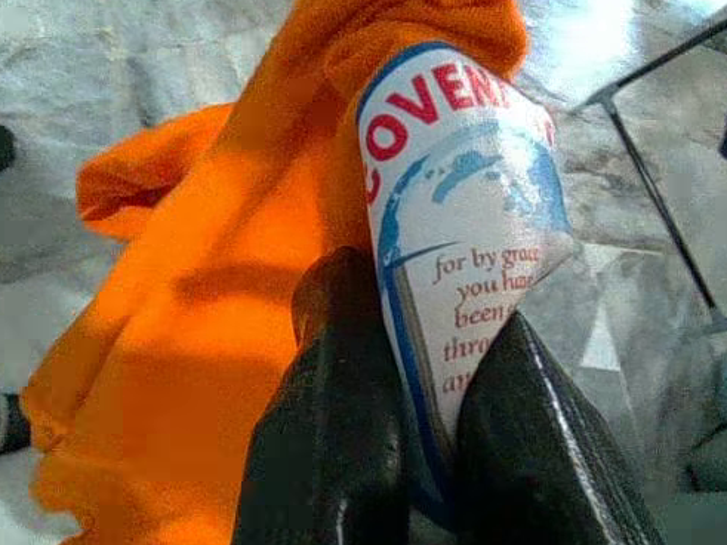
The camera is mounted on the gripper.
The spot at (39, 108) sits 0.778 meters from the camera.
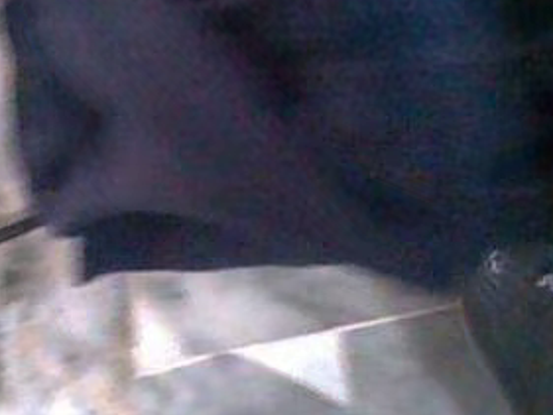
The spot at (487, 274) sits 0.099 meters from the camera.
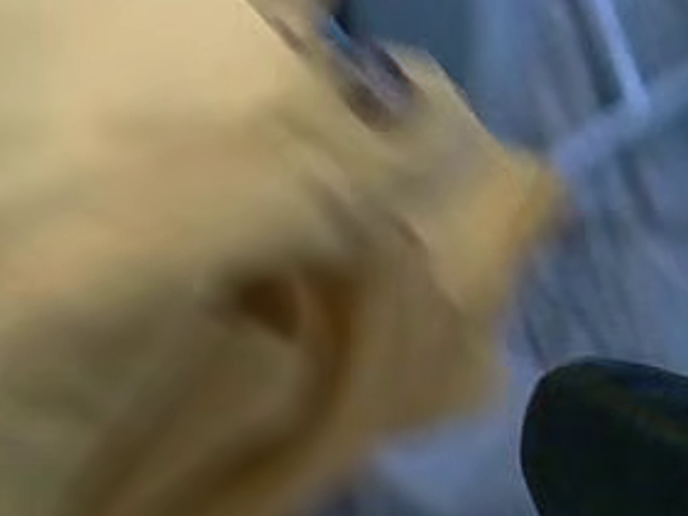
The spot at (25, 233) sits 0.135 meters from the camera.
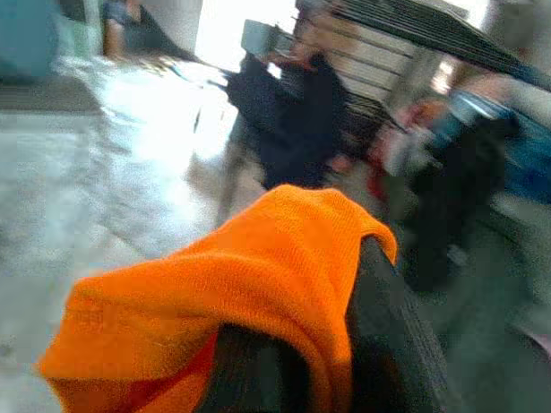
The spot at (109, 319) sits 0.075 meters from the camera.
